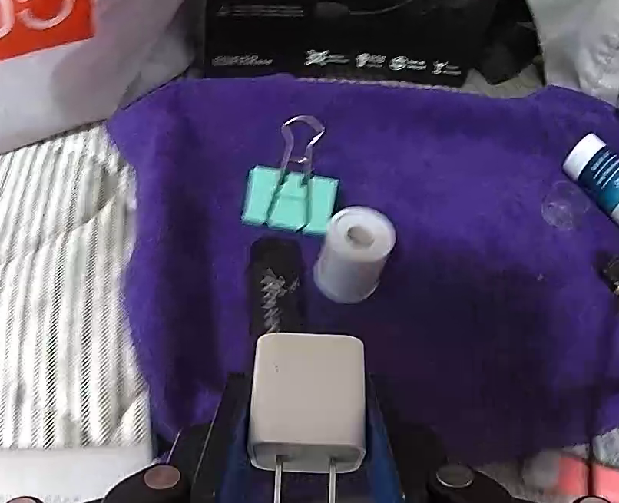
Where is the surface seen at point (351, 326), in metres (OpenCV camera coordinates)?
(0.018, 0.033, 0.204)

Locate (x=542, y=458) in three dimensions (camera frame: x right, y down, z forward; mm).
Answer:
(98, 86, 167)

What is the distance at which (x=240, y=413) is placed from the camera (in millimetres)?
99

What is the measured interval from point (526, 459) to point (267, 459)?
0.13m

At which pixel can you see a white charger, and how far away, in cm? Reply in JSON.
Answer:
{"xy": [309, 399], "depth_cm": 10.1}

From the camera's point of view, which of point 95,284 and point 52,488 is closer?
point 52,488

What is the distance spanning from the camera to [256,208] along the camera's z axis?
228 mm

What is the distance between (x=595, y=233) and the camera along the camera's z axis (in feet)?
0.88

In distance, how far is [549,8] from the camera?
322 mm

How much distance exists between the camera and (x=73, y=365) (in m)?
0.18

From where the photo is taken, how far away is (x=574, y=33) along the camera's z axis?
30.5 cm

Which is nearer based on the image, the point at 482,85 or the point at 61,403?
the point at 61,403

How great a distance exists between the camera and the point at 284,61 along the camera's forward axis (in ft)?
1.03

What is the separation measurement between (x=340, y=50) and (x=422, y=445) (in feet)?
0.95

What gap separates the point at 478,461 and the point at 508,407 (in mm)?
31

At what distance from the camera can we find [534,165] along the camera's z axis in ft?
0.98

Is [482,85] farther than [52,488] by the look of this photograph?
Yes

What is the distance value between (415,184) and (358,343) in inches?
6.84
